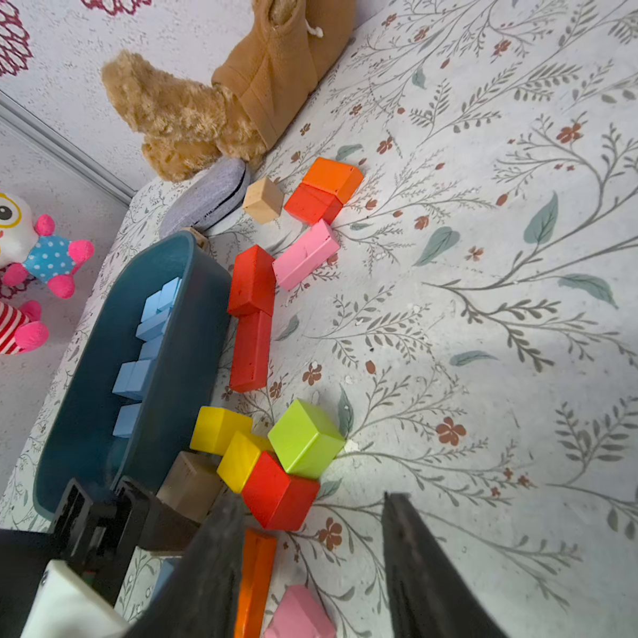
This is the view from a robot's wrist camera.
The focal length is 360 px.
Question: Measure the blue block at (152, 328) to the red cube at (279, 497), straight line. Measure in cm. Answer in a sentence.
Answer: The distance is about 25.3 cm.

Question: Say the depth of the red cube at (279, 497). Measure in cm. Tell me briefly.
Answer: Roughly 20.2 cm from the viewpoint.

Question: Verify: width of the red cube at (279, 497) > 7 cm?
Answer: no

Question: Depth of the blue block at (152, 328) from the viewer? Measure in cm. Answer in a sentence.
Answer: I'd say 38.5 cm.

